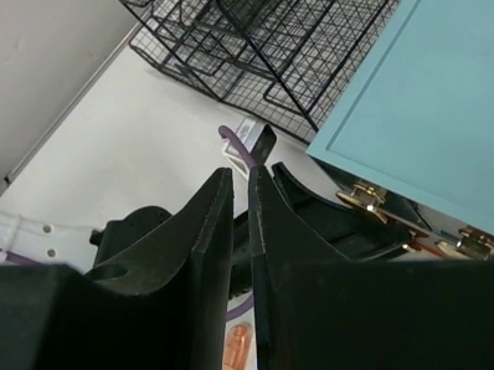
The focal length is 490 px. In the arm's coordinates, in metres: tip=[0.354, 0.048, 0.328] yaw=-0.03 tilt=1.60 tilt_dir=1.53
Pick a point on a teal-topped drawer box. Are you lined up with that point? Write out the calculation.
Teal-topped drawer box: pixel (493, 106)
Where the gripper would land if it went straight down: (400, 327)
Error right in the image: about 0.083 m
Error up in the image: about 0.113 m
Image right, in the arm's axes = (cos(yaw), sin(yaw)) = (cos(-0.03), sin(-0.03)) = (1.000, -0.030)
Image up, in the arm's axes = (-sin(yaw), cos(yaw)) = (0.030, 1.000)
Move = error right * image right + error up * image up = 0.083 * (1.000, -0.030) + 0.113 * (0.030, 1.000) = (0.086, 0.111) m
New position = tip + move = (0.354, 0.048) + (0.086, 0.111) = (0.440, 0.159) m
Distance to move = sqrt(0.086^2 + 0.111^2) = 0.140 m
Lined up (within 0.02 m)? 0.140 >= 0.02, so no
